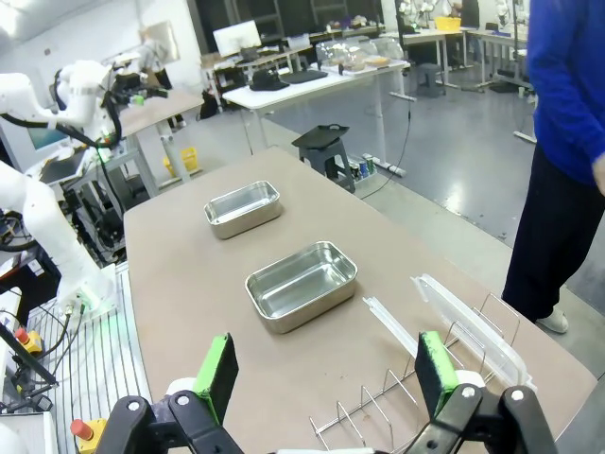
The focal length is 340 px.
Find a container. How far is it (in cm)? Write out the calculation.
Position in the image: (299, 288)
Edges: (256, 309), (352, 261)
Size in pixels = √((352 - 256)² + (309 - 261)²) = 107 px
True size ≈ 19.6 cm
Depth = focal length · true size / size in pixels = 340 · 19.6 / 107 = 62.3 cm
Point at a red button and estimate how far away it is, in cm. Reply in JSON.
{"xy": [80, 429], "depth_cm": 49.4}
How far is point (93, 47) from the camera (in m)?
3.913
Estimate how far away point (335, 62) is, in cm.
205.5
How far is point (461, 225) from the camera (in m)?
2.007
